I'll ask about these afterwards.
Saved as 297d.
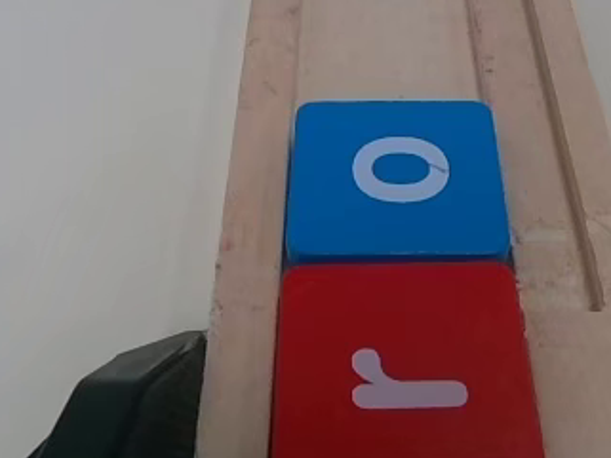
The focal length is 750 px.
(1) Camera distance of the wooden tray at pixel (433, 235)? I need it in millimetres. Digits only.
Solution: 103
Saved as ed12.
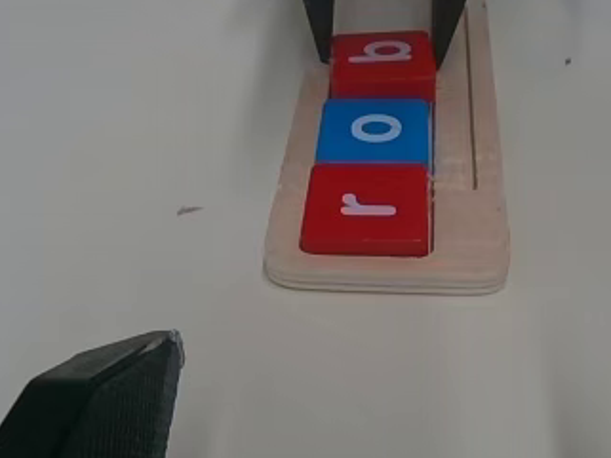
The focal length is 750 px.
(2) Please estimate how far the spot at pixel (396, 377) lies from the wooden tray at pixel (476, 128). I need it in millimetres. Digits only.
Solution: 91
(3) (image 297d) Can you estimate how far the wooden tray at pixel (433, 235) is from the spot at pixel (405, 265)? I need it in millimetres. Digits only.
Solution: 6
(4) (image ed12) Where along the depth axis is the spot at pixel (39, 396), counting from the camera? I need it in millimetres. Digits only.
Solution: 78
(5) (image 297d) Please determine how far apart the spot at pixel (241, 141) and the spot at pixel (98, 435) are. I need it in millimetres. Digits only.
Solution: 63
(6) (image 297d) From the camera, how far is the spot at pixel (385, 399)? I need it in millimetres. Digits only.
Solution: 85
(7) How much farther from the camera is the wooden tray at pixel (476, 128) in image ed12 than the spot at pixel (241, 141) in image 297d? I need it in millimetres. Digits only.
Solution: 98
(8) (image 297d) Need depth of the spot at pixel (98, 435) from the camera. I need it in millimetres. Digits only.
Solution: 71
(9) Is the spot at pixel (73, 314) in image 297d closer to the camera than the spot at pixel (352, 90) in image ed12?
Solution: yes
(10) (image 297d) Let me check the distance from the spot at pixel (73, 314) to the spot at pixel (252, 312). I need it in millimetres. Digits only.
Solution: 28
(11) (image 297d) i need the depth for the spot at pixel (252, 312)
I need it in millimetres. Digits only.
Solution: 98
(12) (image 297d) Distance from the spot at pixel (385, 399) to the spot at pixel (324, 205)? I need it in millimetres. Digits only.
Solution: 33
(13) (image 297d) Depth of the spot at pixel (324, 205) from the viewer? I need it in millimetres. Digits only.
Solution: 108
